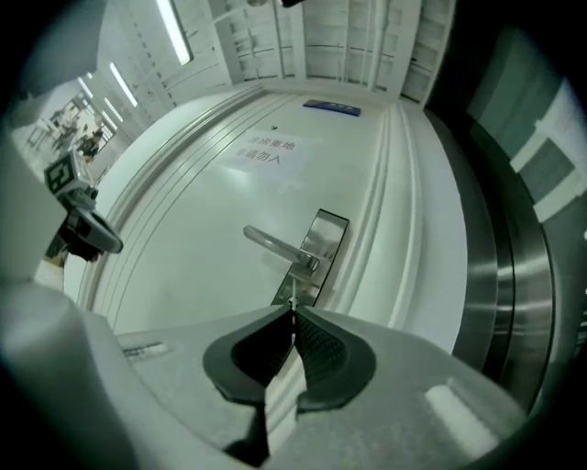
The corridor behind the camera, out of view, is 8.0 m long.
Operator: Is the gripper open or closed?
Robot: Closed, or very nearly so.
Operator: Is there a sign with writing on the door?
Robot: Yes, there is.
Operator: Work out how far the lock plate at (321, 238) is from the camera's viewpoint. (in cm)
Robot: 27.1 cm
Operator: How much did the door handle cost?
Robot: The photo can't show what the door handle cost.
Operator: Give me the direct distance from point (329, 140) to point (347, 179). (in cm)
Robot: 19.1 cm
Operator: Which one is less deep in the scene, point (194, 133) or point (214, 189)?
Robot: point (214, 189)
Operator: Give me the range from the camera to point (347, 179). (in cm)
Robot: 33.6 cm
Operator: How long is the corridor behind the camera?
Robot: The corridor behind the camera is 8.0 m long.
